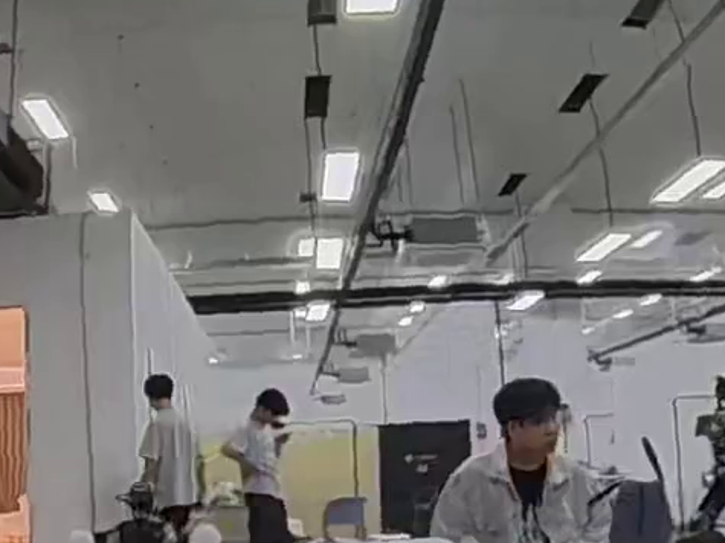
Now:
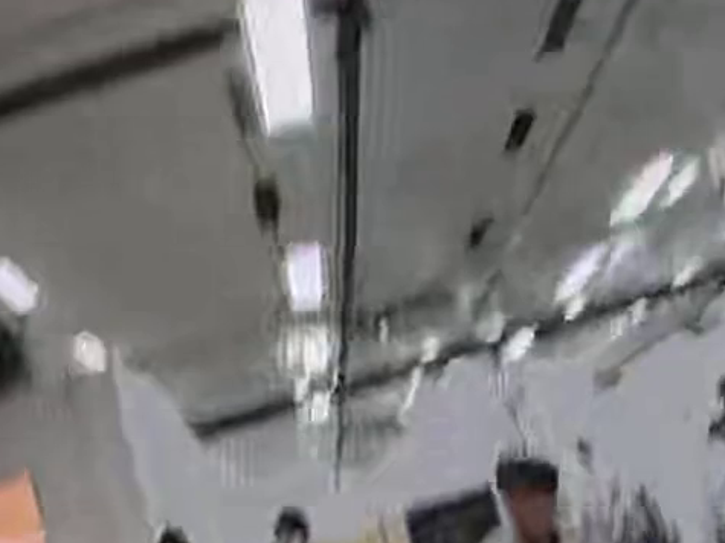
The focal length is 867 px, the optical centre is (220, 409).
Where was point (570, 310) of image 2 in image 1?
[584, 278]
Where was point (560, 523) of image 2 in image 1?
[555, 453]
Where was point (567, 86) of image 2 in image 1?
[641, 62]
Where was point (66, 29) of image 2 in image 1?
out of view
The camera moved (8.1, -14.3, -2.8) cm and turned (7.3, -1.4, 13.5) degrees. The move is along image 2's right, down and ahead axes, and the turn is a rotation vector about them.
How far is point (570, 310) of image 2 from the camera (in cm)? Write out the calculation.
Match in image 1: (584, 278)
Lens distortion: too large to triangulate
Depth ≈ 981.8 cm
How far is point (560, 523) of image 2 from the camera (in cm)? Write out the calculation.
Match in image 1: (555, 453)
Lens distortion: too large to triangulate
Depth ≈ 268.1 cm
